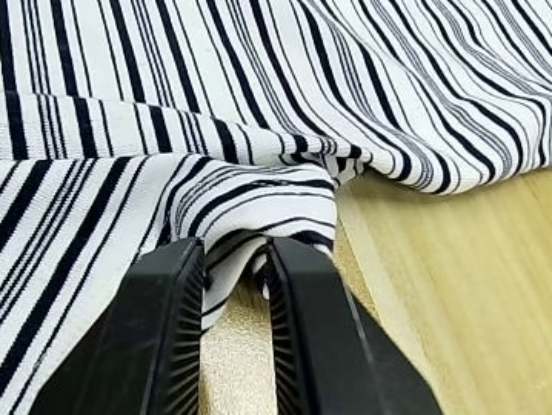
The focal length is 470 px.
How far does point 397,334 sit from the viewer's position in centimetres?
13.1

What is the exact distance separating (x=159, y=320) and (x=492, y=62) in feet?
0.663

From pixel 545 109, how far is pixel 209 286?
0.159 meters

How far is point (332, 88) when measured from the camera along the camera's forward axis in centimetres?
17.3

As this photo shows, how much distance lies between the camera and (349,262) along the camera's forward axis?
0.139m

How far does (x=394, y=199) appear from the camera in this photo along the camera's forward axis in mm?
157

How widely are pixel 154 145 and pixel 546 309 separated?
0.427 ft

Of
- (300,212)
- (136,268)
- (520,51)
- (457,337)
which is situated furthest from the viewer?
(520,51)

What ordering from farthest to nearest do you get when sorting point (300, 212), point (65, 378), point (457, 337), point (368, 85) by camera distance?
point (368, 85), point (457, 337), point (300, 212), point (65, 378)

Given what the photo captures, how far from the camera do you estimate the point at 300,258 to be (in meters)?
0.085

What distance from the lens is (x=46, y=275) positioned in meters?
0.100

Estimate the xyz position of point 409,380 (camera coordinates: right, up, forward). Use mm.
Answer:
(17, -22, 61)

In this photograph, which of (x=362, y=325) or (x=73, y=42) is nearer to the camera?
(x=362, y=325)

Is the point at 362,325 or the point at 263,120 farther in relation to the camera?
the point at 263,120

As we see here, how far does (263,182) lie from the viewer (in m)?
0.116

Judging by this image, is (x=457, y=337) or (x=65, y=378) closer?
(x=65, y=378)

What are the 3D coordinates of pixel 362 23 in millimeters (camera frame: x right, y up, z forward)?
(36, 78, 203)

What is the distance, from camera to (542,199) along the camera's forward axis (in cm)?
17.9

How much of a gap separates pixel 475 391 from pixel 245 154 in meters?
0.090

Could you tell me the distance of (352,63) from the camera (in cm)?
18.4

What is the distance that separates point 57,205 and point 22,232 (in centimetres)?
1.0

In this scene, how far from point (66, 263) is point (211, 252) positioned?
33mm

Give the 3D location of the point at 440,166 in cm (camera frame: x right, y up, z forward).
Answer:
(5.4, 1.3, 16.0)
